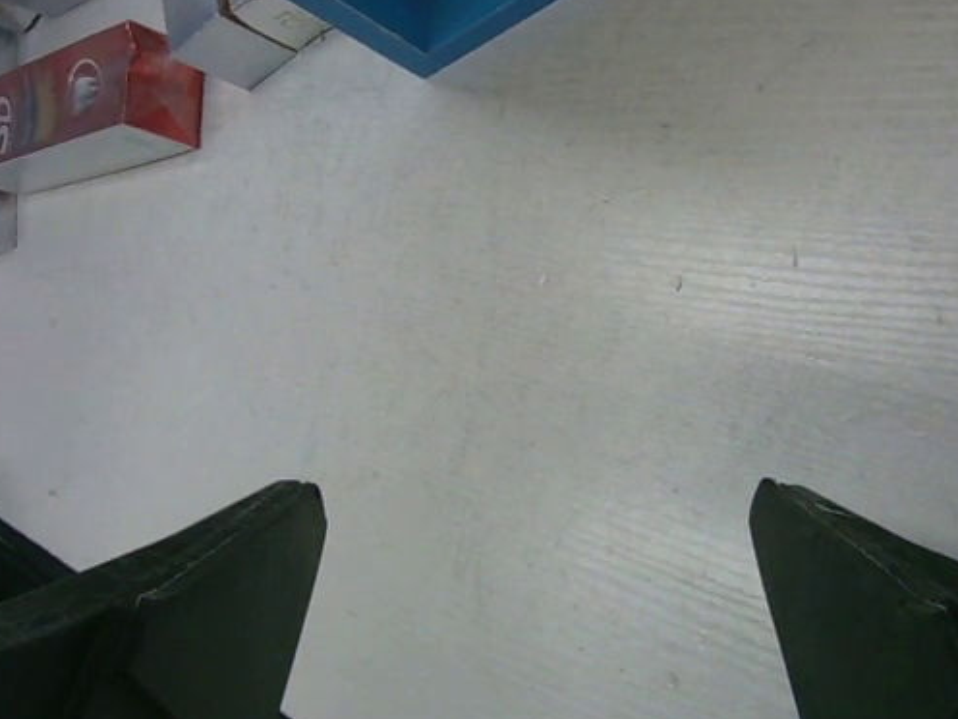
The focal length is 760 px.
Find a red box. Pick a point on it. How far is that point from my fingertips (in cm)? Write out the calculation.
Where the fingertips would meet: pixel (523, 483), depth ≈ 14.9 cm
Red box: pixel (107, 105), depth ≈ 37.9 cm
Forward = object depth − fingertip depth = 37.9 − 14.9 = 23.0 cm
Right of the fingertips ≈ -21.5 cm
Down from the fingertips ≈ -16.1 cm
Total distance = √(forward² + right² + down²) = √(23.0² + (-21.5)² + (-16.1)²) = 35.4 cm
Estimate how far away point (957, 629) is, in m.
0.08
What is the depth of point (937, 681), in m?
0.08
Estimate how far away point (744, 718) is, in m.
0.24
